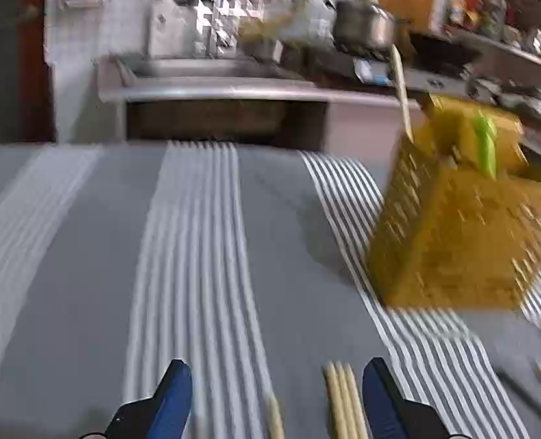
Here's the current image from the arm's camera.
Distance of the yellow perforated utensil basket near x=464, y=240 from the lens? Round it. Spell it out.
Twenty-eight centimetres.
What depth would a depth sensor at the camera report for the surface at x=434, y=37? Round it. Spell it out.
One hundred thirty-four centimetres.
In this picture, how far from the camera is the surface at x=424, y=159? Round it. Spell it out.
Twenty-eight centimetres.
camera to the surface at x=149, y=414 distance pls
Round it. Spell it out.
Eight centimetres.
Where along the depth axis is the surface at x=292, y=214, counting from the camera? Round it. Spell it out.
Forty-one centimetres.
the surface at x=452, y=247 vs the surface at x=171, y=401, which is further away
The surface at x=452, y=247.
Find the distance between the surface at x=337, y=299 and the camera. Round it. Spell it out.
Thirty-one centimetres.
